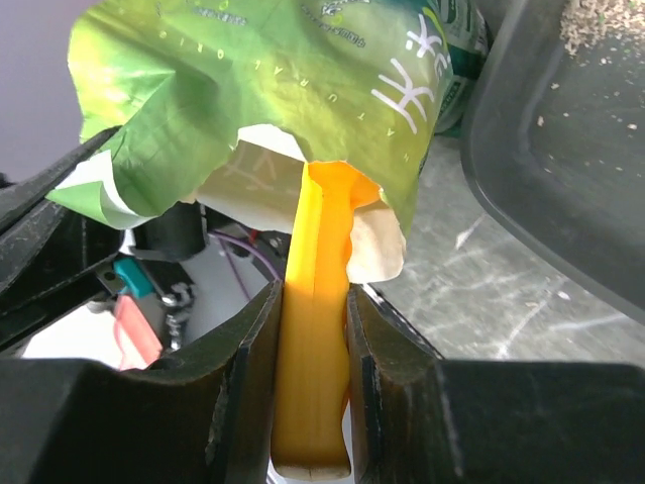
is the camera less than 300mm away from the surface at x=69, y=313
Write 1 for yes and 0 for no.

1

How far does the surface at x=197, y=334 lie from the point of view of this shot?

772mm

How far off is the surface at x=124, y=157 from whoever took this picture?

164mm

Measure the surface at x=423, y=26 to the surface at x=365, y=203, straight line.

85mm

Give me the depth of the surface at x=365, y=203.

171mm

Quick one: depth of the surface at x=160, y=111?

170mm

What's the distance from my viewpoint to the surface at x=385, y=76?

170mm

